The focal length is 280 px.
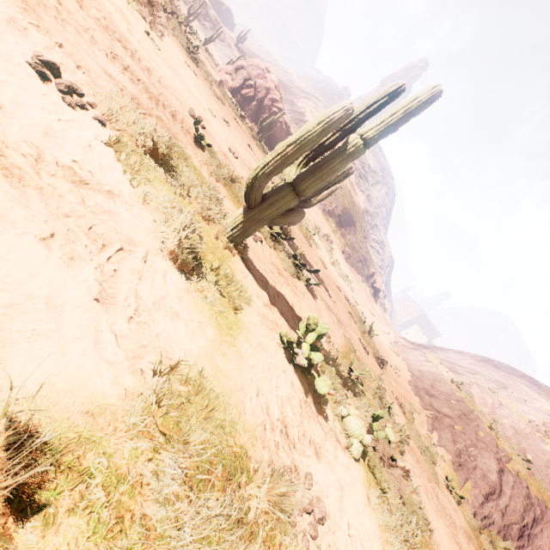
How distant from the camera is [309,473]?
96.7 inches

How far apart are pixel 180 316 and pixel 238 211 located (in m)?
2.40

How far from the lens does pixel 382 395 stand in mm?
7938

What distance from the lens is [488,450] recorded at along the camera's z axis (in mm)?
11773

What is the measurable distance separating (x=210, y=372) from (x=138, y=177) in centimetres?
200

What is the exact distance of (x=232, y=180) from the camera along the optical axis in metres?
6.47

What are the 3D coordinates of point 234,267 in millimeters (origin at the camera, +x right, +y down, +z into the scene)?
(-561, -100, 3779)

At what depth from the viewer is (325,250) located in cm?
2067

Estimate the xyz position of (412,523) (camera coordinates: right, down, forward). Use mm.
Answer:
(1819, 3281, 3627)

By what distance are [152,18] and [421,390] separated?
19766 millimetres

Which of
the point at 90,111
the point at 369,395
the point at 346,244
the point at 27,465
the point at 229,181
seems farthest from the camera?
the point at 346,244

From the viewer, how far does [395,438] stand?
6.39m

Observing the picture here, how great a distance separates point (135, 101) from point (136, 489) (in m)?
4.72

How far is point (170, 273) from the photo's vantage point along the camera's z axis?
245 centimetres

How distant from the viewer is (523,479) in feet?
37.6

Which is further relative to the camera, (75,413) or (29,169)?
(29,169)

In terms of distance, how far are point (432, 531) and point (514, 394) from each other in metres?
25.6

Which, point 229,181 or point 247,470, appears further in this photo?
point 229,181

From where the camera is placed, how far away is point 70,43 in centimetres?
329

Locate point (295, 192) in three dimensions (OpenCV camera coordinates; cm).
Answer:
(29, -120, 401)

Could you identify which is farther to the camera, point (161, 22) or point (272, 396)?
point (161, 22)

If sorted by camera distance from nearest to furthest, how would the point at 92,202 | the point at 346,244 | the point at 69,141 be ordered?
the point at 92,202
the point at 69,141
the point at 346,244

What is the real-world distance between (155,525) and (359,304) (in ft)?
67.3
